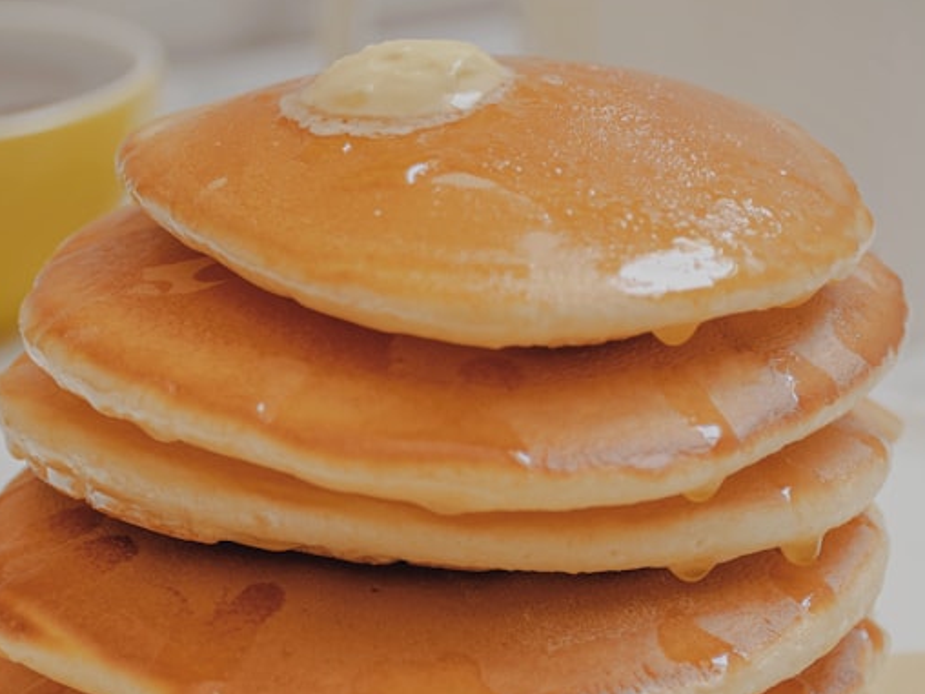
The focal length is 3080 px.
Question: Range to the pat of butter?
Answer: 12.5 inches

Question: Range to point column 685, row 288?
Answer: 11.7 inches

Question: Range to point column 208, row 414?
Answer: 11.6 inches

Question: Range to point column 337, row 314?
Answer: 11.8 inches

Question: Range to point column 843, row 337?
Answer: 12.6 inches

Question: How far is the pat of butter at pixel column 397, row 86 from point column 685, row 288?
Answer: 1.6 inches

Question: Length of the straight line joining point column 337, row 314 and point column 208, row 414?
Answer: 0.6 inches

